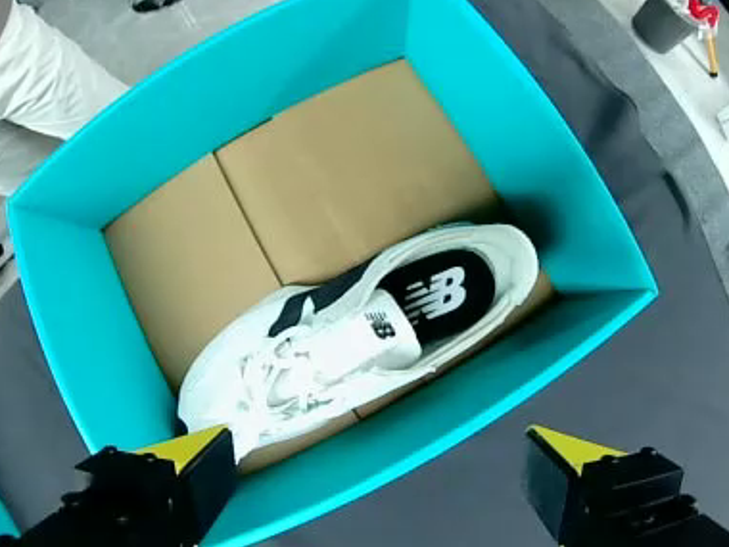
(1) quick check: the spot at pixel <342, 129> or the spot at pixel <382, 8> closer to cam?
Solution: spot at pixel <382, 8>
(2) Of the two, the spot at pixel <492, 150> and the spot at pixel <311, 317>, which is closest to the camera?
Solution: spot at pixel <311, 317>
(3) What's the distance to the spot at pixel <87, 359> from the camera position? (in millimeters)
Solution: 242
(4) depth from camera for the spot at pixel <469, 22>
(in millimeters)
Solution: 235
